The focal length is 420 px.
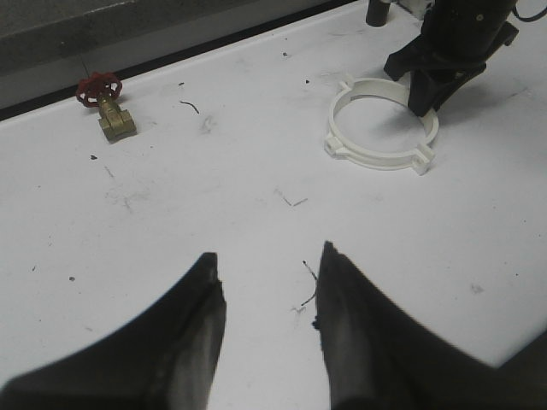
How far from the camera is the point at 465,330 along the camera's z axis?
13.17 inches

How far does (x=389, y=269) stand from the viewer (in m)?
0.37

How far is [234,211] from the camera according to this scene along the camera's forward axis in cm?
41.1

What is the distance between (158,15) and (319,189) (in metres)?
0.29

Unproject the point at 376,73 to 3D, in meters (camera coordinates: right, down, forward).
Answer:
(0.132, -0.145, 0.542)

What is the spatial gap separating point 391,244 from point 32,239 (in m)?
0.33

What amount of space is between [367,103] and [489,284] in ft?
0.80

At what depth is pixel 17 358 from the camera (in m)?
0.33

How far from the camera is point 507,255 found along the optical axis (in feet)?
1.23

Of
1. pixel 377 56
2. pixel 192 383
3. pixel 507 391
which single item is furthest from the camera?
pixel 377 56

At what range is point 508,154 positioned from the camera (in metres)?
0.45

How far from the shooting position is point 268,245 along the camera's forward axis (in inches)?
15.24

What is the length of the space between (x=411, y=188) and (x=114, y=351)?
1.287 ft

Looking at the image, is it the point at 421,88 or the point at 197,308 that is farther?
the point at 421,88

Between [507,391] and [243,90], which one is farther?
[243,90]

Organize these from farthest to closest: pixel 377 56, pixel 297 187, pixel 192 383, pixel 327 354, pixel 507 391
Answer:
pixel 377 56 > pixel 297 187 > pixel 327 354 > pixel 192 383 > pixel 507 391

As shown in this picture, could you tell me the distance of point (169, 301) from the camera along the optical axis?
9.0 centimetres

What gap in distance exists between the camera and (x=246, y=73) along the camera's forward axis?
1.794 feet

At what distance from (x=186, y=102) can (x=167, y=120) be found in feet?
0.12

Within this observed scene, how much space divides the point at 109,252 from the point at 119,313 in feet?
0.20

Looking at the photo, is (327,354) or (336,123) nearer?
(327,354)

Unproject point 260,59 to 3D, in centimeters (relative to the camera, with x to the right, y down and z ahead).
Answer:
(-1.9, -17.0, 56.5)

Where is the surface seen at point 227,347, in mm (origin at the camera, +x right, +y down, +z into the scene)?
(-36, 126, 330)
